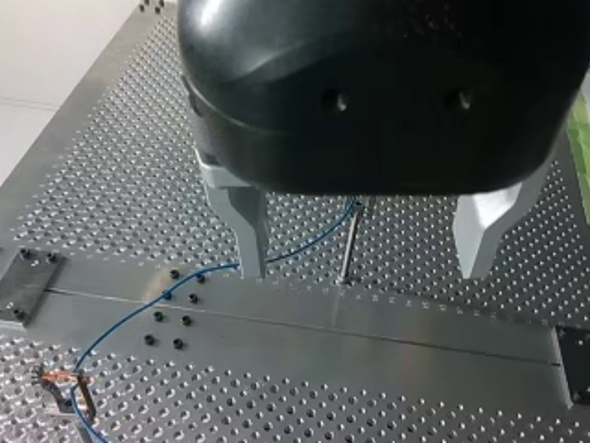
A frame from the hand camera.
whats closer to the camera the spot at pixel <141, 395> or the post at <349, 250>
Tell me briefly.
Should be the spot at pixel <141, 395>.
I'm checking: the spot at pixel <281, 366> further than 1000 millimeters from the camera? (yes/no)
no
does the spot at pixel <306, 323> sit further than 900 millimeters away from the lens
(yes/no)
no
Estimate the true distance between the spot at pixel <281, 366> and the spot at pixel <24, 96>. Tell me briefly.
I get 1764 millimeters.
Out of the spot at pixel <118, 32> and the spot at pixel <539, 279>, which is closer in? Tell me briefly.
The closer one is the spot at pixel <539, 279>.
